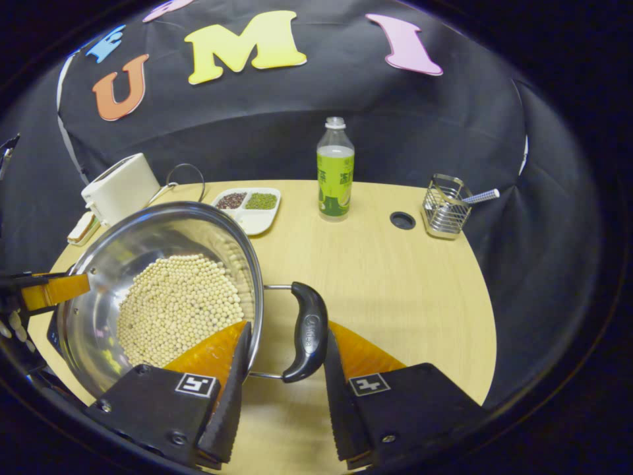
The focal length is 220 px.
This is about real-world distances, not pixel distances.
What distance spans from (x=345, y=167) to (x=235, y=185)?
33.9 cm

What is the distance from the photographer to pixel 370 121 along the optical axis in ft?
1.614

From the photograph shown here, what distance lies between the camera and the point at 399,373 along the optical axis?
0.231 feet

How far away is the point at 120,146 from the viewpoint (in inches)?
18.40

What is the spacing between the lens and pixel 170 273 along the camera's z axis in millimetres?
210

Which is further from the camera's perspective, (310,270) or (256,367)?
(310,270)

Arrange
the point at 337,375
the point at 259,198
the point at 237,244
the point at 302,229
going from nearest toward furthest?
the point at 337,375 → the point at 237,244 → the point at 302,229 → the point at 259,198

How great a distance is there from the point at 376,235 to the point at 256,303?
306mm

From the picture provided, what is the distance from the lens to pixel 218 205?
444 millimetres

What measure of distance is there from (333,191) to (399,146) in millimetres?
351

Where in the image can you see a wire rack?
(444, 206)

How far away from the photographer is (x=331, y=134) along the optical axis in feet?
0.990

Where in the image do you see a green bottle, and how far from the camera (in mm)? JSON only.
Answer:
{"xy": [335, 173], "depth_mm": 336}

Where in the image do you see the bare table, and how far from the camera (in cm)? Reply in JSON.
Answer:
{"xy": [385, 290], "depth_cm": 30.1}

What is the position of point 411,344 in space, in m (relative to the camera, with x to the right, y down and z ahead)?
(0.137, 0.160, 0.231)

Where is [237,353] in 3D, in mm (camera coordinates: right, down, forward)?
(-40, 72, 92)

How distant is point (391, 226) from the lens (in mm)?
407

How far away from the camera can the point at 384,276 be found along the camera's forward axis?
0.321 metres

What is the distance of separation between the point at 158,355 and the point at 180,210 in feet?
0.617

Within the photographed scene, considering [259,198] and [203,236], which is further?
[259,198]
